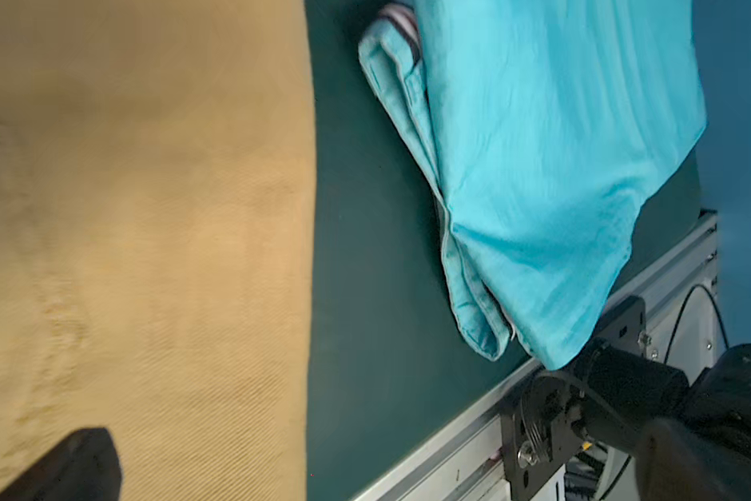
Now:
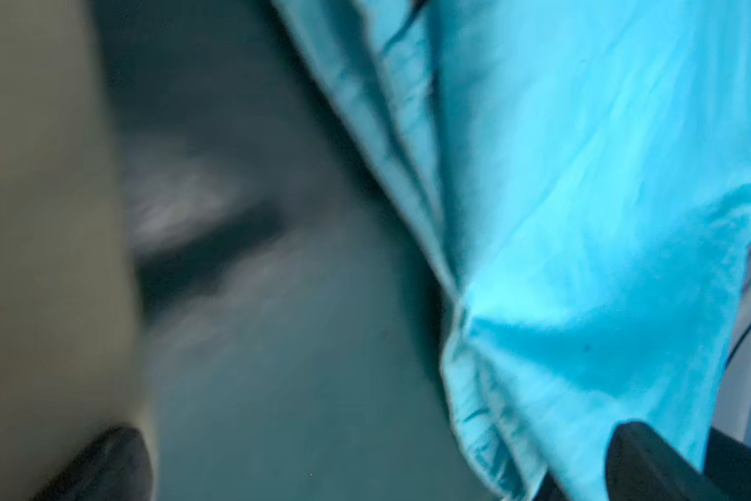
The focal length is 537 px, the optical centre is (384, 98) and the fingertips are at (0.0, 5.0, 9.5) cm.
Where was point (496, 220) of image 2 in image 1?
[457, 159]
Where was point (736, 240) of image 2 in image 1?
[622, 209]
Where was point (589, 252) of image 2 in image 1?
[518, 199]
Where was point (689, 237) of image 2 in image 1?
[589, 205]
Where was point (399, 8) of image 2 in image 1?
[409, 61]
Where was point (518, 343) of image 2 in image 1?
[480, 238]
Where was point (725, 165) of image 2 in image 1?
[608, 163]
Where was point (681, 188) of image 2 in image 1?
[578, 172]
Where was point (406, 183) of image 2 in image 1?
[417, 143]
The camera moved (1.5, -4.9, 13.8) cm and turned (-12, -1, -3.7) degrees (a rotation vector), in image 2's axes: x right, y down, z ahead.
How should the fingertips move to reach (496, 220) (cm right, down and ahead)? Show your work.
In image 1: (457, 159)
Lens distortion: small
With the camera's turn undone = (457, 159) rotated by (12, 1, 3.7) degrees = (466, 51)
Disparity in y = 51 - 220 = -169 px
Pixels from centre = 51 - 98 = -47 px
Depth = (focal length * move down - pixels from centre * move ahead) / disparity = (537 * (-4.9) - (-47) * 13.8) / (-169) = (-2631.3 - (-648.6)) / (-169) = -1982.7 / (-169) = 11.7 cm
Right of the camera ~ 2.4 cm
Down from the camera ~ 2.5 cm
Offset = (right, down, depth) - fingertips = (2.4, 2.5, 11.7) - (0.0, 5.0, 9.5) = (2.4, -2.5, 2.2) cm
Between the fingers? no
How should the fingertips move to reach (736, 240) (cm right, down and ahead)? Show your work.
In image 1: (622, 209)
Lens distortion: small
With the camera's turn undone = (622, 209) rotated by (12, 1, 3.7) degrees = (624, 111)
Disparity in y = 111 - 240 = -129 px
Pixels from centre = 111 - 98 = 13 px
Depth = (focal length * move down - pixels from centre * move ahead) / disparity = (537 * (-4.9) - 13 * 13.8) / (-129) = (-2631.3 - 179.4) / (-129) = -2810.7 / (-129) = 21.8 cm
Right of the camera ~ 14.3 cm
Down from the camera ~ 5.4 cm
Offset = (right, down, depth) - fingertips = (14.3, 5.4, 21.8) - (0.0, 5.0, 9.5) = (14.3, 0.4, 12.3) cm
Between the fingers? no
